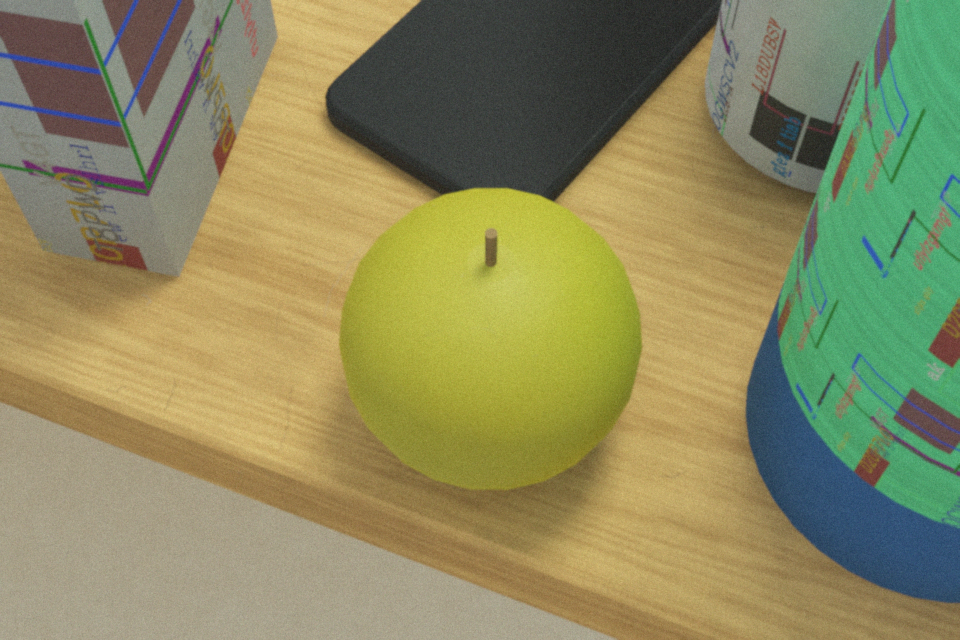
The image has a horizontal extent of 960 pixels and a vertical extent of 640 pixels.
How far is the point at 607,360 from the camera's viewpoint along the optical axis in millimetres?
260

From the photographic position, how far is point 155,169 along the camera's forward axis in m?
0.298

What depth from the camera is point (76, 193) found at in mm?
303

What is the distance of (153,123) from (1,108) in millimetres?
33

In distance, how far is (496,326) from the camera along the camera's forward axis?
0.821 feet

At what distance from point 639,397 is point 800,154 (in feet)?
0.251

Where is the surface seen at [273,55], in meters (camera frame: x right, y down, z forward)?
(-0.060, -0.077, 0.368)

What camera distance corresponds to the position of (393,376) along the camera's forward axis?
25.7 centimetres

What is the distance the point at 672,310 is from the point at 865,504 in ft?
0.261

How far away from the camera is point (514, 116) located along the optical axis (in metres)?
0.345

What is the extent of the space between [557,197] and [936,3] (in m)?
0.167

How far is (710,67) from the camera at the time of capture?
344mm

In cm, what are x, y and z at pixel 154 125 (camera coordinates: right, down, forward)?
(-7.6, -4.5, 29.3)

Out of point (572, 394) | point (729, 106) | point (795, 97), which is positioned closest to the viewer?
point (572, 394)

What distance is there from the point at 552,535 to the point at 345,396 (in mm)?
62

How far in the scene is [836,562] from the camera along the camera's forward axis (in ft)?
0.943

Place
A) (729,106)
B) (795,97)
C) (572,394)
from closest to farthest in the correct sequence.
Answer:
(572,394)
(795,97)
(729,106)

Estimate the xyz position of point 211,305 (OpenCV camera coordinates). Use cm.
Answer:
(-6.9, -0.4, 32.4)

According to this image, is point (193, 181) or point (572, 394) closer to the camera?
point (572, 394)

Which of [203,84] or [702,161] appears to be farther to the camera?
[702,161]

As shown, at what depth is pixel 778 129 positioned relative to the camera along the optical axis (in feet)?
1.054

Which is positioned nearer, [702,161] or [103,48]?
[103,48]
